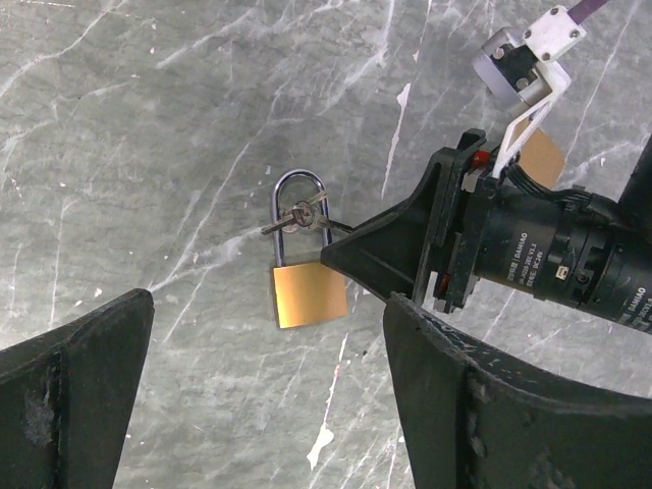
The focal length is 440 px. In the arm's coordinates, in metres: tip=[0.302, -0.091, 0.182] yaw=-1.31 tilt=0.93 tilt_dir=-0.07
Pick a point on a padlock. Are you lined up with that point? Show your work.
Padlock: pixel (309, 284)
Spot straight below the gripper: (176, 265)
Offset right in the image ≈ 0.093 m
Offset up in the image ≈ -0.015 m
Image right, in the arm's axes = (cos(yaw), sin(yaw)) = (cos(-1.31), sin(-1.31)) = (0.258, -0.966)
Image up, in the arm's axes = (-sin(yaw), cos(yaw)) = (0.966, 0.258)
Move = offset right × image right + offset up × image up = 0.093 × (0.258, -0.966) + (-0.015) × (0.966, 0.258) = (0.010, -0.094) m
Goal = tip + move = (0.302, -0.091) + (0.010, -0.094) = (0.312, -0.185) m
Length of the move = √(0.010² + (-0.094)²) = 0.095 m
Lined up (within 0.02 m)? 0.095 ≥ 0.02, so no
